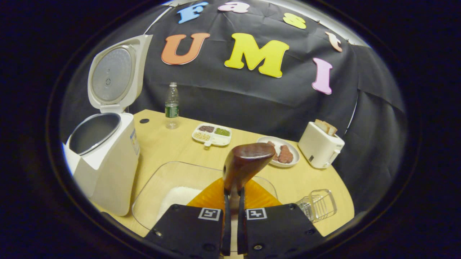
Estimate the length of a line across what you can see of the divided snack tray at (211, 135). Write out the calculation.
Real size ≈ 16.2 cm
Edges: (193, 131), (230, 139)
Apparent size = √((230 − 193)² + (139 − 131)²) = 38 px
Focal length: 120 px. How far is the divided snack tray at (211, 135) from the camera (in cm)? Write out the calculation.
Distance from the camera = focal length × real size / apparent size = 120 × 16.2 / 38 = 51.2 cm
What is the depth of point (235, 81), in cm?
60.9
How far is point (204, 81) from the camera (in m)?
0.603
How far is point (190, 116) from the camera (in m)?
0.702
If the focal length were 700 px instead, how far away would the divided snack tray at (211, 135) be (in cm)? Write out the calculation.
Distance from the camera = focal length × real size / apparent size = 700 × 16.2 / 38 = 298.4 cm
